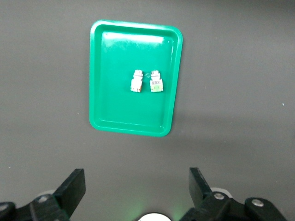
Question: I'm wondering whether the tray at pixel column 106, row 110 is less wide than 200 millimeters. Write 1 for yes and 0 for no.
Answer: 0

